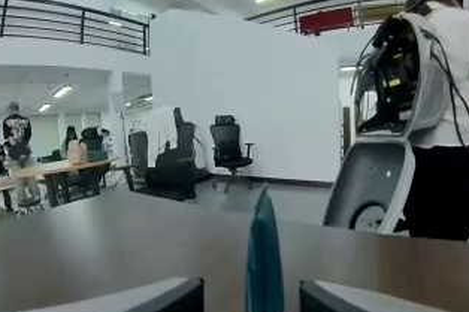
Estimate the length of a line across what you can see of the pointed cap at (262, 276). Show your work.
True size: about 1.8 cm
Edges: (245, 276), (283, 276)
Size in pixels = 283 - 245 = 38 px
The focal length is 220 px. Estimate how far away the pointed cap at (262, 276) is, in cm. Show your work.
Depth = focal length * true size / size in pixels = 220 * 1.8 / 38 = 10.4 cm
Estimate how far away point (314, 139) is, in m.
3.208
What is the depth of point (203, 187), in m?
3.622
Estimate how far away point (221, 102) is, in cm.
377.0
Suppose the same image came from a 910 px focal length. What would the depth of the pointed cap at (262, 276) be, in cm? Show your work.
Depth = focal length * true size / size in pixels = 910 * 1.8 / 38 = 43.1 cm
